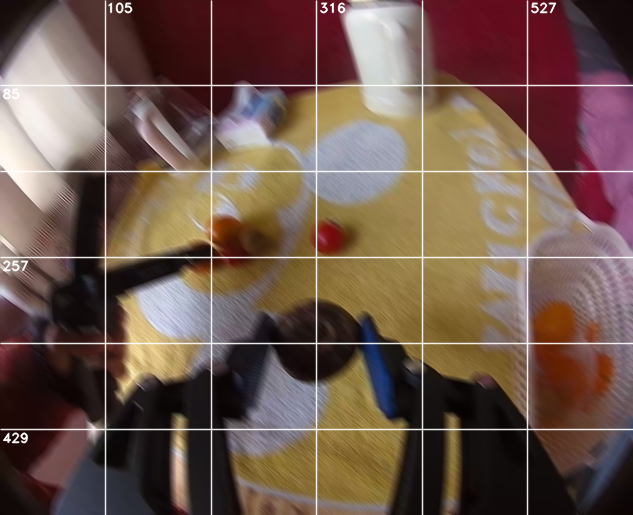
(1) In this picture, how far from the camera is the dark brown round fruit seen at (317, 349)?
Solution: 10.4 cm
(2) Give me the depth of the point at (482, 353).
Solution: 15.0 cm
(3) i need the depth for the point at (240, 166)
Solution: 35.6 cm
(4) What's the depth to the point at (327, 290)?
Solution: 21.9 cm
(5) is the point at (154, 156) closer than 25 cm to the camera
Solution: No
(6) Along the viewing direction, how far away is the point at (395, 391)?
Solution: 7.0 cm
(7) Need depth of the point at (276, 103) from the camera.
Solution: 37.0 cm
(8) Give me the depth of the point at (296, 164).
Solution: 30.9 cm
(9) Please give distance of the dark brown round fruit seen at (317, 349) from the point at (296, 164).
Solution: 26.6 cm
